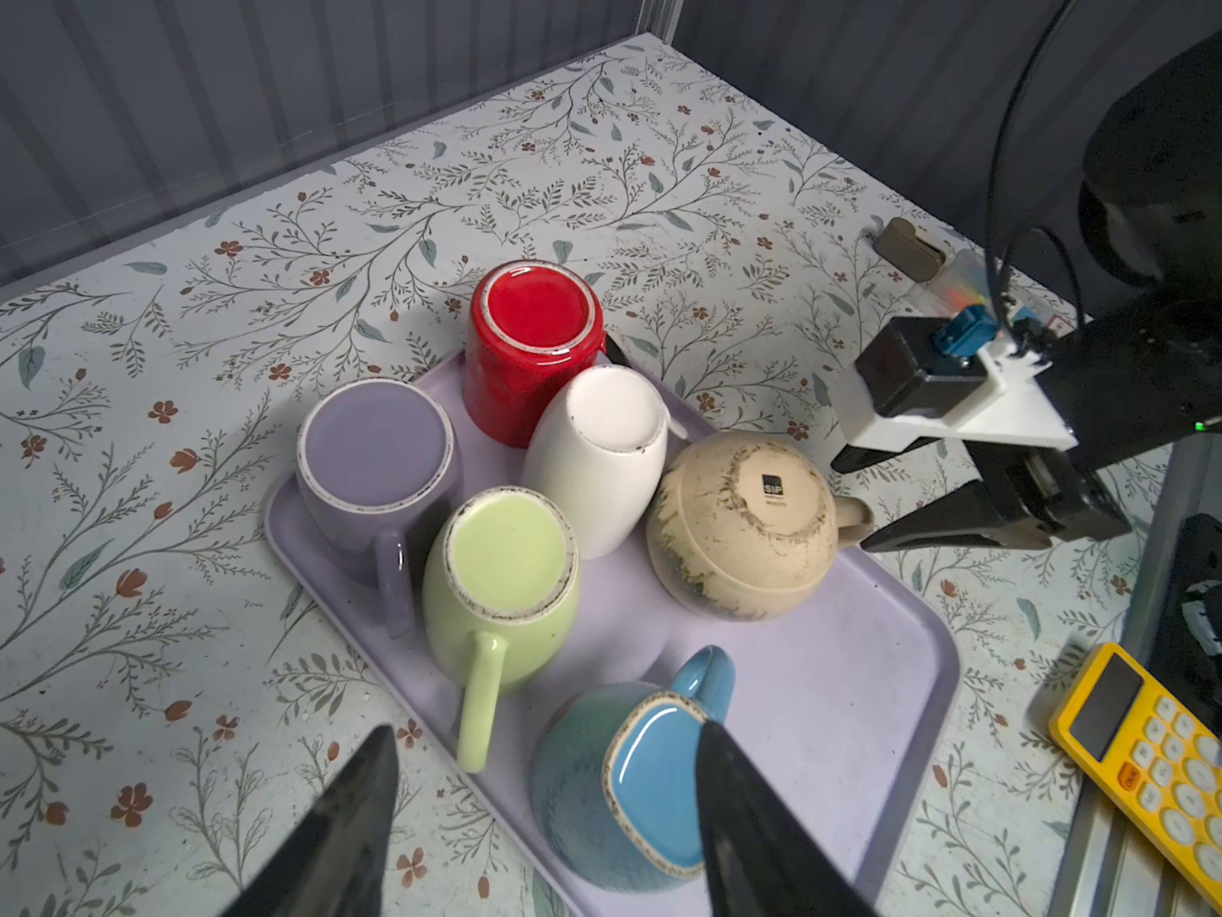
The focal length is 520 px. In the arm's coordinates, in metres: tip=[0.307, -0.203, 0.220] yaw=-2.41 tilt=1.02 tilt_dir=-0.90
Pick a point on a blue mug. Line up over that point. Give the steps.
Blue mug: at (613, 791)
Spot straight below the gripper: (501, 783)
Gap right in the picture ≈ 0.036 m
Gap up in the picture ≈ -0.004 m
Picture right, in the arm's axes = (cos(yaw), sin(yaw)) = (cos(-2.41), sin(-2.41)) = (-0.744, -0.668)
Picture up, in the arm's axes = (-sin(yaw), cos(yaw)) = (0.668, -0.744)
Move = gap right · picture right + gap up · picture up = 0.036 · (-0.744, -0.668) + (-0.004) · (0.668, -0.744) = (-0.029, -0.021) m
Target = tip + move = (0.307, -0.203) + (-0.029, -0.021) = (0.278, -0.224) m
Distance to move = √((-0.029)² + (-0.021)²) = 0.036 m
Already lined up (within 0.02 m)? 0.036 ≥ 0.02, so no
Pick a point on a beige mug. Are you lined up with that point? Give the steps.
Beige mug: at (751, 526)
Spot straight below the gripper: (501, 783)
Gap right in the picture ≈ 0.119 m
Gap up in the picture ≈ 0.101 m
Picture right, in the arm's axes = (cos(yaw), sin(yaw)) = (cos(-2.41), sin(-2.41)) = (-0.744, -0.668)
Picture up, in the arm's axes = (-sin(yaw), cos(yaw)) = (0.668, -0.744)
Move = gap right · picture right + gap up · picture up = 0.119 · (-0.744, -0.668) + 0.101 · (0.668, -0.744) = (-0.021, -0.155) m
Target = tip + move = (0.307, -0.203) + (-0.021, -0.155) = (0.286, -0.358) m
Distance to move = √((-0.021)² + (-0.155)²) = 0.156 m
Lined up (within 0.02 m)? 0.156 ≥ 0.02, so no
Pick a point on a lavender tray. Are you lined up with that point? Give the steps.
Lavender tray: at (847, 670)
Spot straight below the gripper: (501, 783)
Gap right in the picture ≈ 0.214 m
Gap up in the picture ≈ 0.055 m
Picture right, in the arm's axes = (cos(yaw), sin(yaw)) = (cos(-2.41), sin(-2.41)) = (-0.744, -0.668)
Picture up, in the arm's axes = (-sin(yaw), cos(yaw)) = (0.668, -0.744)
Move = gap right · picture right + gap up · picture up = 0.214 · (-0.744, -0.668) + 0.055 · (0.668, -0.744) = (-0.122, -0.184) m
Target = tip + move = (0.307, -0.203) + (-0.122, -0.184) = (0.185, -0.387) m
Distance to move = √((-0.122)² + (-0.184)²) = 0.221 m
Lined up (within 0.02 m)? 0.221 ≥ 0.02, so no
